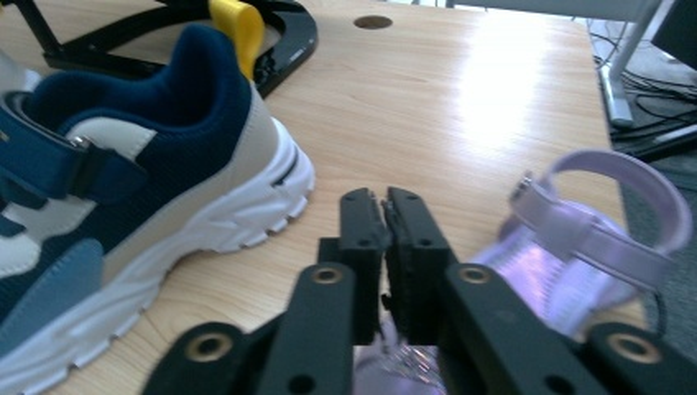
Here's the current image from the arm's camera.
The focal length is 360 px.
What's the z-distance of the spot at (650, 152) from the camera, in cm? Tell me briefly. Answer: 115.0 cm, roughly.
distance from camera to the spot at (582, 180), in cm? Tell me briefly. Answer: Somewhere near 24.2 cm.
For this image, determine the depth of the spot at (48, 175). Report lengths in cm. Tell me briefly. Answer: Roughly 12.3 cm.
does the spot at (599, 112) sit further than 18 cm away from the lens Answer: yes
